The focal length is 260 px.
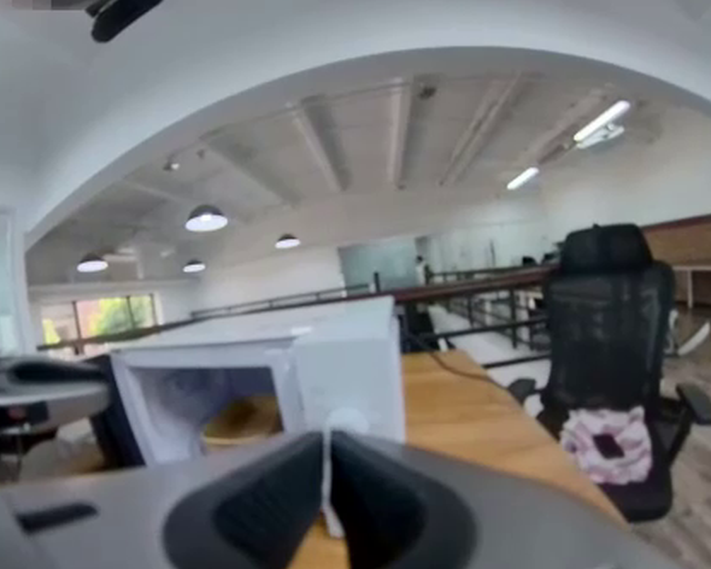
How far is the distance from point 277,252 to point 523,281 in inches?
194.41

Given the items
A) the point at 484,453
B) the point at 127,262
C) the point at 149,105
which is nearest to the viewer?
the point at 484,453

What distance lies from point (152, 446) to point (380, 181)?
18.453 feet

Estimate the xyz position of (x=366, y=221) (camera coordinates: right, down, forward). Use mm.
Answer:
(240, -1318, 5314)

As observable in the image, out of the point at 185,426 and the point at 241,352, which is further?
the point at 185,426

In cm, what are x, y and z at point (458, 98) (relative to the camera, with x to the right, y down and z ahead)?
(148.7, -261.4, 313.2)

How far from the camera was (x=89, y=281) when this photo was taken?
3.60 meters

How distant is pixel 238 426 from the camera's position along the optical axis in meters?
0.33

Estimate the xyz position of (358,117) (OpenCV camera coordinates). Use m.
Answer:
(0.078, -2.448, 3.444)

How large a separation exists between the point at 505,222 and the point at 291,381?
19.290ft

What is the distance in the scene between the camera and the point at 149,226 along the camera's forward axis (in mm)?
4159

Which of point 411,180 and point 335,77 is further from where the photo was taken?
point 411,180

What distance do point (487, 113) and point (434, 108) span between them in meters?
0.81

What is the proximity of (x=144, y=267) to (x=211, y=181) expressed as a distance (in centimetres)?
256.2

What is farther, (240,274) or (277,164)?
(240,274)

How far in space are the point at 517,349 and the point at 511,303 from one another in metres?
0.51

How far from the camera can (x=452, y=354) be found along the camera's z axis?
85.5 cm

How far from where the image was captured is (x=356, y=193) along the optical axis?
5340 millimetres

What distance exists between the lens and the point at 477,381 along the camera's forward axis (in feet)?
1.98

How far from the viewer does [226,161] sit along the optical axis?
3.40 meters

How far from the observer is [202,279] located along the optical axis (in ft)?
16.80

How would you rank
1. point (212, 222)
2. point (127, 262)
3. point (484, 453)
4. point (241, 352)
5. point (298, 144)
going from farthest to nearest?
point (127, 262) > point (298, 144) > point (212, 222) > point (484, 453) > point (241, 352)

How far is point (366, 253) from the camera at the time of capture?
5.45 meters
